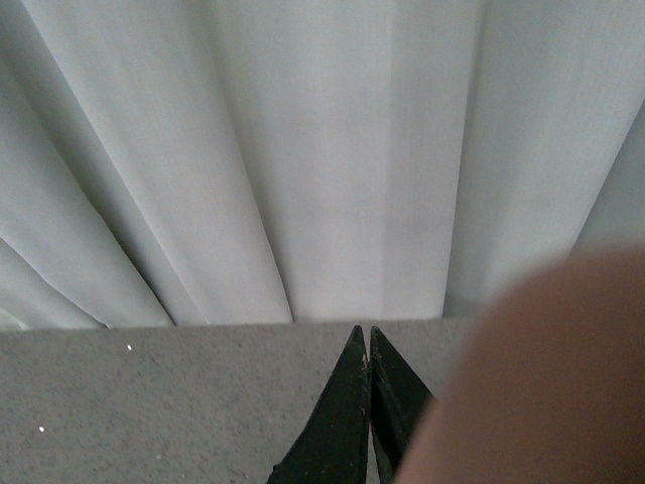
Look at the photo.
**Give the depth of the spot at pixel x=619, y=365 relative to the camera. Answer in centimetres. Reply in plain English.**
Along the camera's viewing axis, the spot at pixel x=619, y=365 is 9.9 cm out.

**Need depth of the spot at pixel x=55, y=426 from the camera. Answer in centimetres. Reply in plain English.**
From where the picture was taken, the spot at pixel x=55, y=426 is about 39.6 cm away.

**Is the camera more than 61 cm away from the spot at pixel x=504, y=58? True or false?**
false

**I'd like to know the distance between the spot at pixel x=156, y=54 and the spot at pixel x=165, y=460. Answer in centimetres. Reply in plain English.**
The distance separating the spot at pixel x=156, y=54 and the spot at pixel x=165, y=460 is roughly 33.5 cm.

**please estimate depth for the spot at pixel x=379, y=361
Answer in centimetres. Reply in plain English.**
In camera coordinates, the spot at pixel x=379, y=361 has a depth of 8.3 cm.

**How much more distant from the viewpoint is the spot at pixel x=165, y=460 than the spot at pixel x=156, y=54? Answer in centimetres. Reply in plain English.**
With the spot at pixel x=156, y=54 set to zero depth, the spot at pixel x=165, y=460 sits at 13.5 cm.

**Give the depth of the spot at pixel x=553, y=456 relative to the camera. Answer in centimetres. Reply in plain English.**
From the viewpoint of this photo, the spot at pixel x=553, y=456 is 7.6 cm away.

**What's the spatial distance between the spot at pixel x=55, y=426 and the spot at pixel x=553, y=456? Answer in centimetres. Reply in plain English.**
A straight line from the spot at pixel x=55, y=426 to the spot at pixel x=553, y=456 would be 46.6 cm long.

